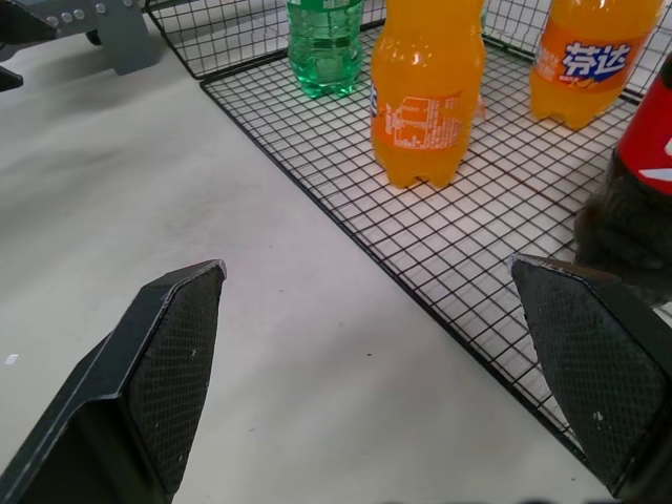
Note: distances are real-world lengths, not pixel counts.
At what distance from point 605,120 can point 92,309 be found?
36.3cm

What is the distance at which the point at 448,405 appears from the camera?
0.169 m

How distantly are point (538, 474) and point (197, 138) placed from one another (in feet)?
0.963

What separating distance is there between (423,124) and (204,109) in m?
0.200

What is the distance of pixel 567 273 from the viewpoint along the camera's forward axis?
8.0cm

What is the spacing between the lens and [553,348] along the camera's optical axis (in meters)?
0.083

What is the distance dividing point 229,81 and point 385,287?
266 mm

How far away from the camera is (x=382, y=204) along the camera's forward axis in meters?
0.256

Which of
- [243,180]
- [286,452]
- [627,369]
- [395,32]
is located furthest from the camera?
[243,180]

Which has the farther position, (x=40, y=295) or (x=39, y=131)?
(x=39, y=131)

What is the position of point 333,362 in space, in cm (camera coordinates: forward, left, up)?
(18.6, -0.2, -5.0)

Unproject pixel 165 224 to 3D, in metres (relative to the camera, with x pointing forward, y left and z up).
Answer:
(0.252, 0.100, 0.016)

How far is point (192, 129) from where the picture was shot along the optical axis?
1.060ft

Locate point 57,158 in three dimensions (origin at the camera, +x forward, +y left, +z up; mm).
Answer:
(304, 201, 69)

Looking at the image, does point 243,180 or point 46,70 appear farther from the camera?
point 46,70

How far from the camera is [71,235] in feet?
0.815

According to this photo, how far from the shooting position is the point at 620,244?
0.180 metres

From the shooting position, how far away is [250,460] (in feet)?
0.523

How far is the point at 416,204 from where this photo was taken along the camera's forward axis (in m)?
0.254

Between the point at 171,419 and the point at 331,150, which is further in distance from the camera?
the point at 331,150

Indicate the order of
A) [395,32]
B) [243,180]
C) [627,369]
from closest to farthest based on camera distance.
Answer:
[627,369] → [395,32] → [243,180]

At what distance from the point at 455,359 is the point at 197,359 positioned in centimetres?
13.3

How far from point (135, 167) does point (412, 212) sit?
0.637ft
